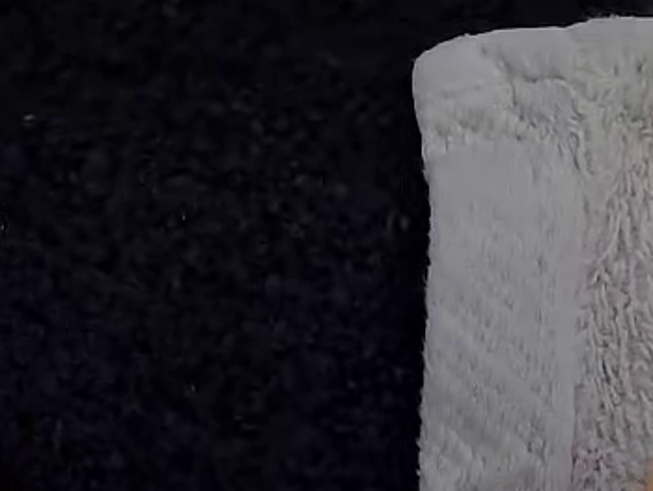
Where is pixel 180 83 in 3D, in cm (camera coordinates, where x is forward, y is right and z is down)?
(12.9, -1.9, -2.1)

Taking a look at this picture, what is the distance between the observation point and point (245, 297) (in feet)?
0.392

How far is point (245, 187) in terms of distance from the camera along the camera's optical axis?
0.124 m

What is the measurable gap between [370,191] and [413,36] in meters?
0.023

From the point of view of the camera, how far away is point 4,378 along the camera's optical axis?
11.5 centimetres

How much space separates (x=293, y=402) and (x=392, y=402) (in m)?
0.011

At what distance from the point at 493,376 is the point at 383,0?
0.171 ft

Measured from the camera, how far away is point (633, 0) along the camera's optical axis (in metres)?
0.136

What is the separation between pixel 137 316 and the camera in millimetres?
118

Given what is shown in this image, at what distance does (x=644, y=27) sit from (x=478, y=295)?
4.5 cm

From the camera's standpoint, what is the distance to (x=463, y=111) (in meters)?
0.127

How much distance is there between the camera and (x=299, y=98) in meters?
0.128

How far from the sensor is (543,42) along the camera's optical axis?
12.9 cm

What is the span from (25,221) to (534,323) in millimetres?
63

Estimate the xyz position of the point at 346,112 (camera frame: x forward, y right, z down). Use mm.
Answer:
(128, 2, -17)

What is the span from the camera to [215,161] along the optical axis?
0.125 metres

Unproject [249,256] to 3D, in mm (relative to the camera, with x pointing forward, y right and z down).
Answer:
(121, -9, 1)

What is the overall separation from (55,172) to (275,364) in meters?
0.037
